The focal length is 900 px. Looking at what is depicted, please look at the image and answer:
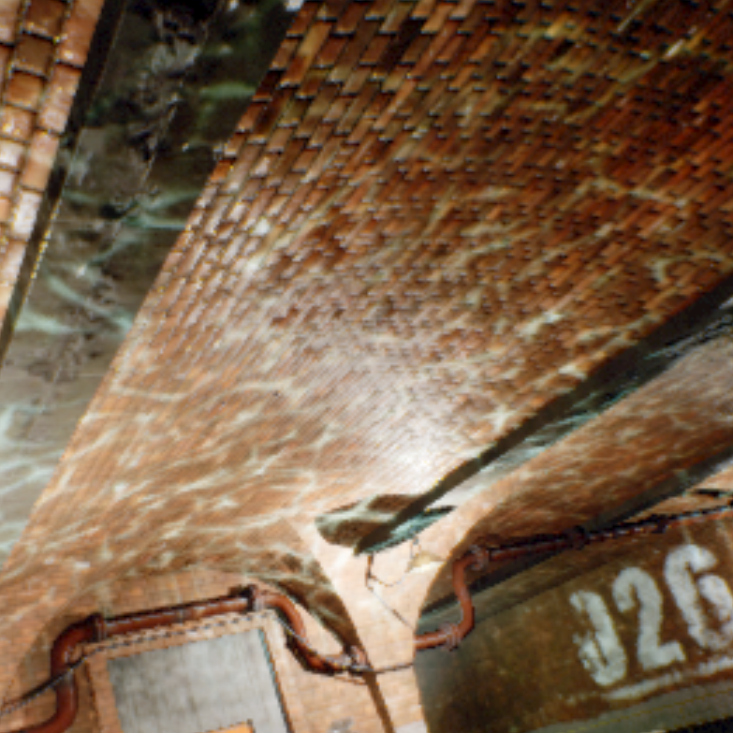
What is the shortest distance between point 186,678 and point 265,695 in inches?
39.6

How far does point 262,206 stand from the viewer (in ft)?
14.4

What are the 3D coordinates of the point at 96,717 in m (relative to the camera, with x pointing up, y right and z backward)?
(-3.86, -2.97, -9.22)

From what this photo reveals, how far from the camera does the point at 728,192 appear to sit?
601 cm

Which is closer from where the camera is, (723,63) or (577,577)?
(723,63)

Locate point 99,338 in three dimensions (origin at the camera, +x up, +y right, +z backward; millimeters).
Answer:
(116, -1326, -4396)

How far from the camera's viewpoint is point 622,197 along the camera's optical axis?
5.87 m

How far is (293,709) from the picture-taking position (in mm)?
10286

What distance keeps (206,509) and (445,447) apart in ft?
8.04

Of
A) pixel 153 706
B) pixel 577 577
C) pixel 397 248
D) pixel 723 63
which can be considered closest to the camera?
pixel 723 63

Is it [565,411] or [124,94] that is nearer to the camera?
[124,94]

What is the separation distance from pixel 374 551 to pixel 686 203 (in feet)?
19.9

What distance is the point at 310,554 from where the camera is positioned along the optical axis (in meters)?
10.4

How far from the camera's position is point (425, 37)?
3899 mm

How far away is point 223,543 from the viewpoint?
33.0 feet

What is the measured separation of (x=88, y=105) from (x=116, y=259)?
0.88m

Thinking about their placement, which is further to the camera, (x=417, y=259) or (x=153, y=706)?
(x=153, y=706)

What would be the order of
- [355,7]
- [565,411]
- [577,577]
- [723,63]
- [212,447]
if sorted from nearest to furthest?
[355,7]
[723,63]
[212,447]
[565,411]
[577,577]

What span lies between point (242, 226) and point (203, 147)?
98 centimetres

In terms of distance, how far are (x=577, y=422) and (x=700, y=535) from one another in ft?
37.0

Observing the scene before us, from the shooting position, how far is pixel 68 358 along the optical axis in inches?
175

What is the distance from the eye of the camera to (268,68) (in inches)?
128

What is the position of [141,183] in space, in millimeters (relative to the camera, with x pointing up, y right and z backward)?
(676, -876, -3526)
